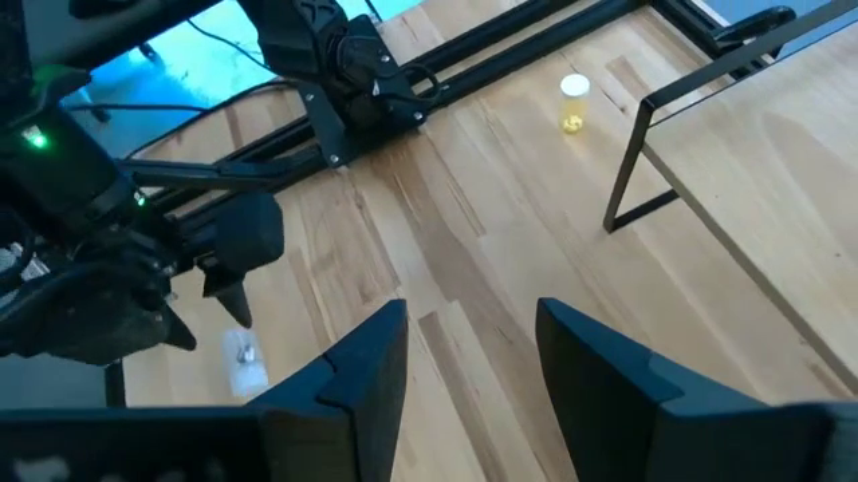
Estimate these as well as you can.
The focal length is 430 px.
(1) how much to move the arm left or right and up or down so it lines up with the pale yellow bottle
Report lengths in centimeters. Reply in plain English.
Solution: Relative to where the gripper currently aims, the pale yellow bottle lies 12.5 cm right and 5.3 cm up.
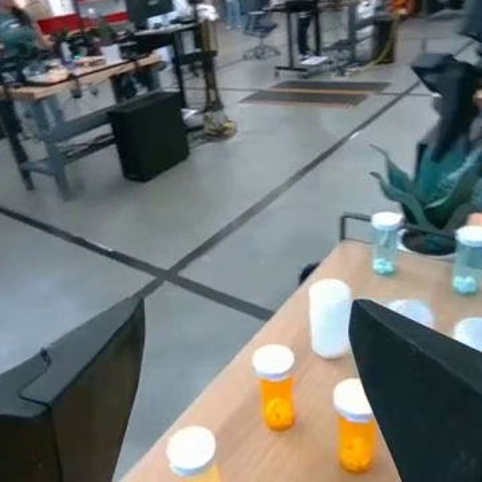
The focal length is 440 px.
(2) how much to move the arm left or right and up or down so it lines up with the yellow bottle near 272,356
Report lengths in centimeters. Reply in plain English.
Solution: Relative to where the gripper currently aims, the yellow bottle near 272,356 lies 2.6 cm right and 11.4 cm down.
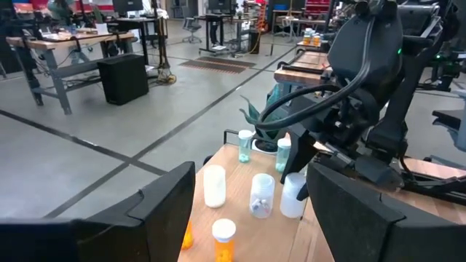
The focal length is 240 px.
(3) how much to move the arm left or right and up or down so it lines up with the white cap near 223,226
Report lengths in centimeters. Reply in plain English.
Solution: Relative to where the gripper currently aims, the white cap near 223,226 lies 2.2 cm left and 13.4 cm down.
